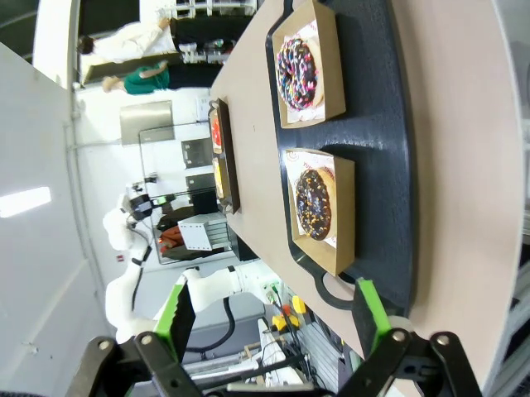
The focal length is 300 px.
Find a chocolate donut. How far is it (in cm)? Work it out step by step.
Pixel: (314, 204)
Edges: (313, 169), (313, 238)
Size in pixels = 238 - 169 = 69 px
Real size ≈ 9.2 cm
Distance from the camera = focal length × real size / size in pixels = 300 × 9.2 / 69 = 40.0 cm
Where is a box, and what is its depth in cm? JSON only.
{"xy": [341, 215], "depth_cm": 33.2}
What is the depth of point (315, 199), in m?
0.37
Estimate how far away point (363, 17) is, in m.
0.25
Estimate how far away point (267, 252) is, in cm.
76.3
